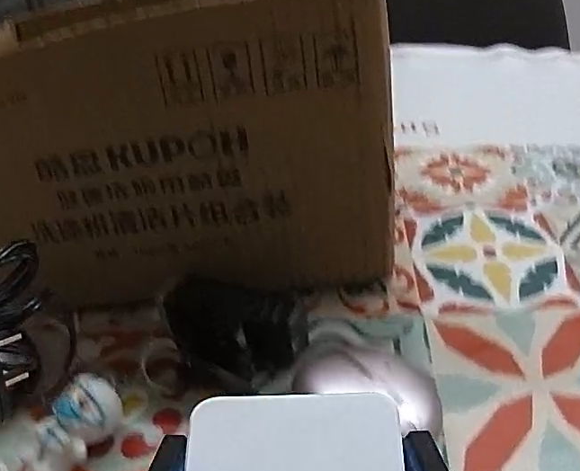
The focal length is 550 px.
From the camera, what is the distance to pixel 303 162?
24.0cm

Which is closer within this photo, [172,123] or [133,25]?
[133,25]

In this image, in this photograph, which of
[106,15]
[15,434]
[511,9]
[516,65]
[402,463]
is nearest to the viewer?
[402,463]

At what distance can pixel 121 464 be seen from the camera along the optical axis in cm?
20.8

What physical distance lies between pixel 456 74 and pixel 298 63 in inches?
15.92

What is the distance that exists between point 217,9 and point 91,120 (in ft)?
0.24

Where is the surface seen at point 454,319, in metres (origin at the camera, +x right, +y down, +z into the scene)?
(0.079, 0.039, 0.257)

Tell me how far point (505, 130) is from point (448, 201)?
134 mm

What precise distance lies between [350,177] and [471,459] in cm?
13.0

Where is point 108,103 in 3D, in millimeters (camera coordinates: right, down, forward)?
(-77, -58, 224)

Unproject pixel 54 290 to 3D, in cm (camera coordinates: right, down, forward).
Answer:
(-12.9, 2.8, 28.3)

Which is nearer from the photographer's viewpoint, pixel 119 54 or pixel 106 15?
pixel 119 54

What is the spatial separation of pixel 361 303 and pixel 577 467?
133 mm

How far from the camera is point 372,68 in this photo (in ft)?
0.71

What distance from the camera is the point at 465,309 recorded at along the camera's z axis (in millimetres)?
263

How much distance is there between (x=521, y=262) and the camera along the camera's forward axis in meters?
0.29

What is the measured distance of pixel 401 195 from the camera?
0.36m

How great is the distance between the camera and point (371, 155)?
0.781 ft

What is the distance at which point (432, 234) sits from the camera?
1.044 feet

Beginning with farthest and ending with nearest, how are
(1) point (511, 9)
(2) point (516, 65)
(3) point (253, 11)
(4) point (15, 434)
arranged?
(1) point (511, 9)
(2) point (516, 65)
(4) point (15, 434)
(3) point (253, 11)

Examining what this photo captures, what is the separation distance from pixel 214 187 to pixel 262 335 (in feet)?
0.23

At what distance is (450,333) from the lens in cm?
25.0

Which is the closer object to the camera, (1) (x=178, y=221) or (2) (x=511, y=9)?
(1) (x=178, y=221)
